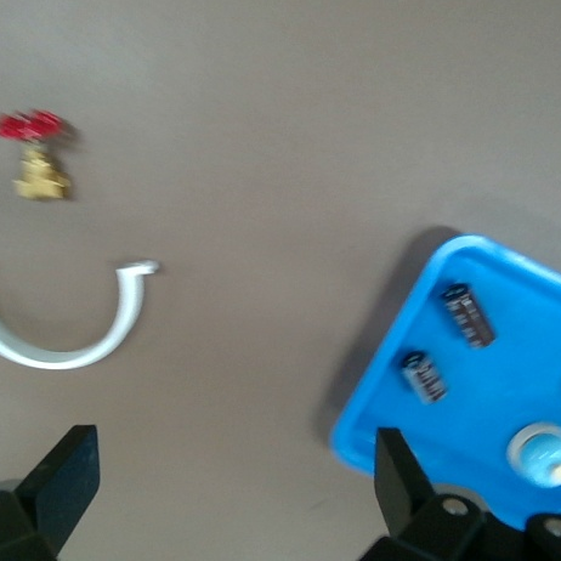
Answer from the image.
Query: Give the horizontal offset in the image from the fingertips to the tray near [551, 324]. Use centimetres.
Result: 30.4 centimetres to the right
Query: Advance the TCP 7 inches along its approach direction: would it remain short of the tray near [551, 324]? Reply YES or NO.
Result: YES
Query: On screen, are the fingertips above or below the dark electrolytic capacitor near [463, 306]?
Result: below
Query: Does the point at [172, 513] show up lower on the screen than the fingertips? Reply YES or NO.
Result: YES
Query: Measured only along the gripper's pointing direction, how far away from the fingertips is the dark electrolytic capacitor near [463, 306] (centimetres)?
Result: 28.2 centimetres
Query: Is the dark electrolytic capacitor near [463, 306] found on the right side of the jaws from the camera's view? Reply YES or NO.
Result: YES
